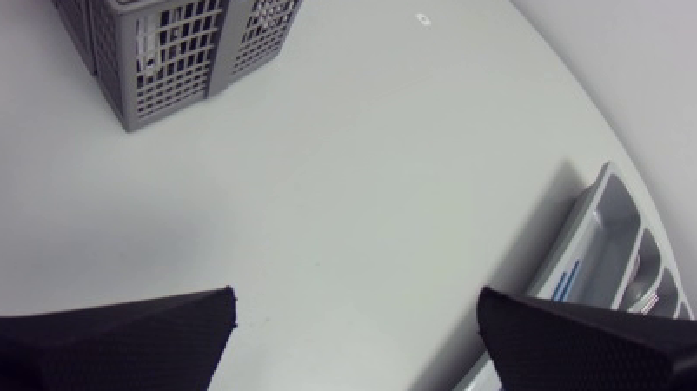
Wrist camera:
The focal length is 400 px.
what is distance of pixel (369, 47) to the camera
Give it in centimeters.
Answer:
Roughly 37.1 cm.
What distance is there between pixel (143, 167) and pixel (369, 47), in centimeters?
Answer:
Somewhere around 24.2 cm.
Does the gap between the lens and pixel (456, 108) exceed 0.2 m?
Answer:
Yes
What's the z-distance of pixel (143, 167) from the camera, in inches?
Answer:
Estimated at 9.4 in.
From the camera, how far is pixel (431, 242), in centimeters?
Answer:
It's 30.9 cm away.
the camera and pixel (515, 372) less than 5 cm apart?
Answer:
No
